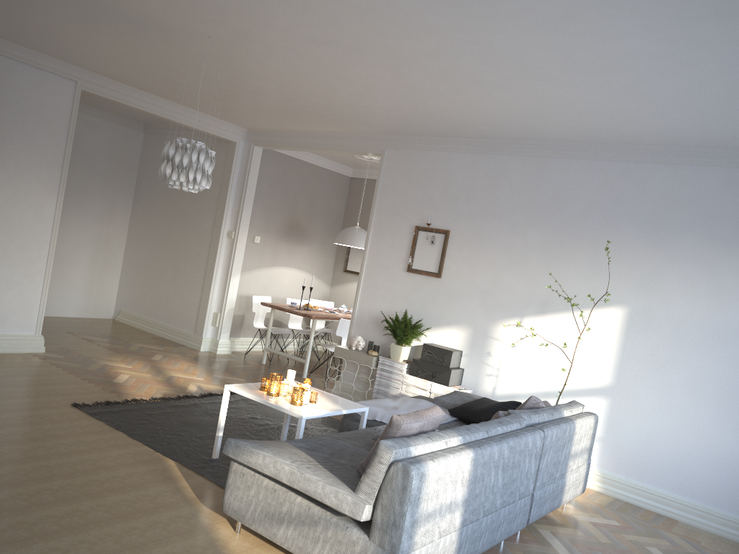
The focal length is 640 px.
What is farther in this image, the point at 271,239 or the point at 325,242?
the point at 325,242

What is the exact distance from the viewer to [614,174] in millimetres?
5284

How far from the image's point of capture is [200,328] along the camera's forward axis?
26.2 ft

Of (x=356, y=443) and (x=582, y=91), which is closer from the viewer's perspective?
(x=356, y=443)

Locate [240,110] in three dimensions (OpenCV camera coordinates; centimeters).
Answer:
(-135, -185, 672)

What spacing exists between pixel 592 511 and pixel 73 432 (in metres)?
3.66

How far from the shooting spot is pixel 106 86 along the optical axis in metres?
6.38

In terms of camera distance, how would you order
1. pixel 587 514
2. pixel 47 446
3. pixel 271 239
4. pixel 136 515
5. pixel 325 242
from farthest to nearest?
pixel 325 242 → pixel 271 239 → pixel 587 514 → pixel 47 446 → pixel 136 515

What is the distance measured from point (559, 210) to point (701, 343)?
5.10 ft

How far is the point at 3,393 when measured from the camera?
4825 mm

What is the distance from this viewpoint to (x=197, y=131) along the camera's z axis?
27.1 ft

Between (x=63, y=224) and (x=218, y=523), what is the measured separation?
20.5 ft

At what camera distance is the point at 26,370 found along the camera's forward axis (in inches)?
220

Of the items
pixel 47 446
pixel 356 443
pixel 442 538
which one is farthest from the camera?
pixel 47 446

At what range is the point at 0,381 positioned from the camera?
512 centimetres

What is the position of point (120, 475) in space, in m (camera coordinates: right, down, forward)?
(-1.45, 1.09, 3.72)

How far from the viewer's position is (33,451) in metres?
3.83

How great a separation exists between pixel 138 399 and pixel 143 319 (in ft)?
11.9

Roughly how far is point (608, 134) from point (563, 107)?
0.69 m

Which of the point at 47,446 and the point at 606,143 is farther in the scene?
the point at 606,143

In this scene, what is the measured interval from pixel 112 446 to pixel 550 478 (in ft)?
9.22

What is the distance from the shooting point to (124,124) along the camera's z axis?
8731 millimetres

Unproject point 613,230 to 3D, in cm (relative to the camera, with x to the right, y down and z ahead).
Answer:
(200, -47, 526)
